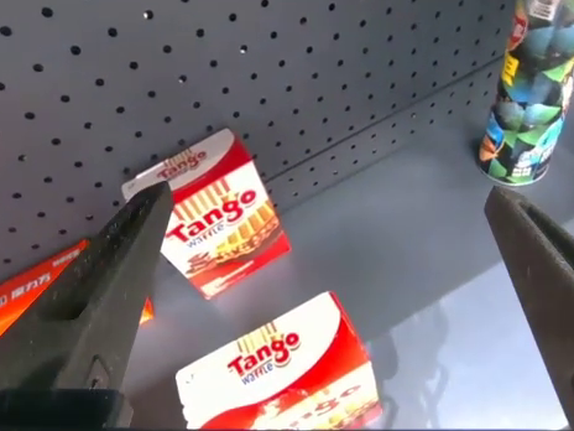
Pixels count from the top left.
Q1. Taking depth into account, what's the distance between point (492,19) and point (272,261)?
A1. 32.0 centimetres

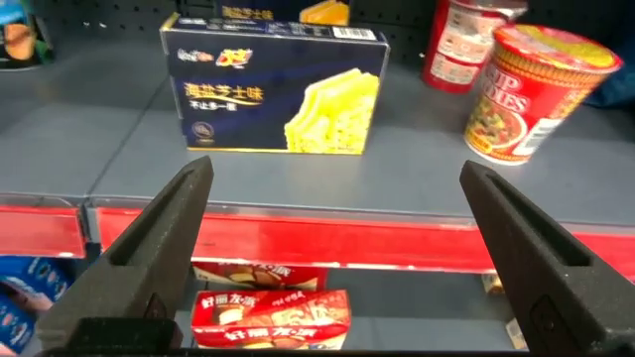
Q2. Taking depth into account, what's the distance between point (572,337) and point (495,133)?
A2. 26.5 centimetres

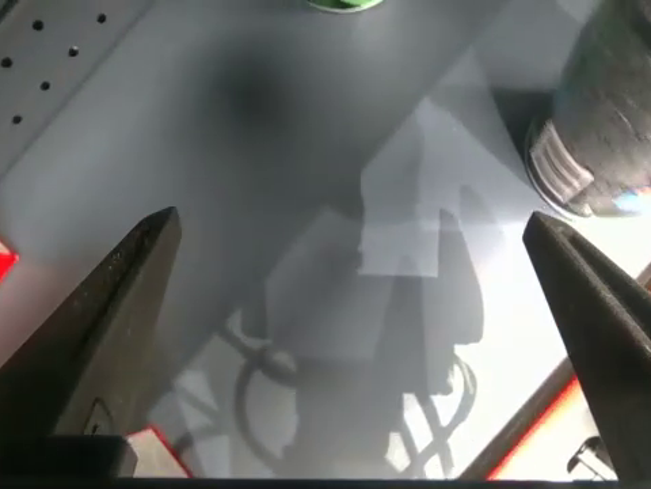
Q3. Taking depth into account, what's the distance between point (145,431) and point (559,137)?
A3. 22.1 centimetres

